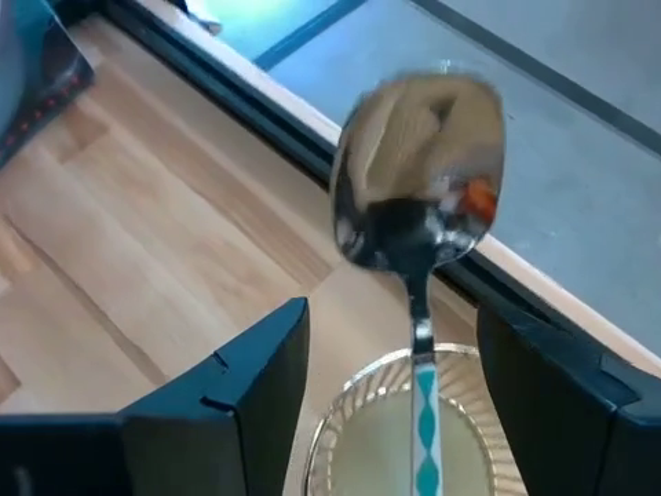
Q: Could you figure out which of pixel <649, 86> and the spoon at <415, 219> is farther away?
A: Pixel <649, 86>
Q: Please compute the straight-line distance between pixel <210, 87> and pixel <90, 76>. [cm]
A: Roughly 9.0 centimeters
